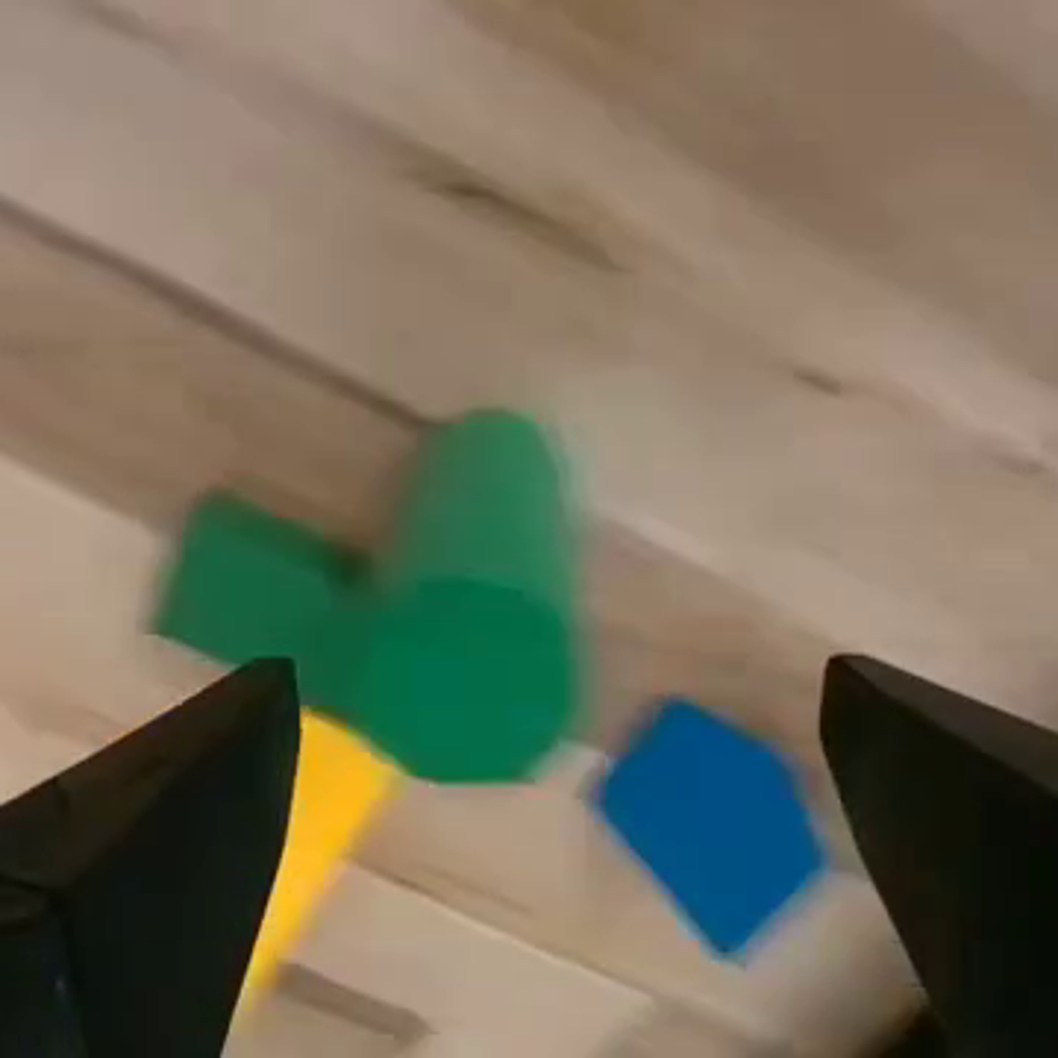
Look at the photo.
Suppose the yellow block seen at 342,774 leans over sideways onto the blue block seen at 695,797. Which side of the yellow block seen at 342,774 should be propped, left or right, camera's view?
right

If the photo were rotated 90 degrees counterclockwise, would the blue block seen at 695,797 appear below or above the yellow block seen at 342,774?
above

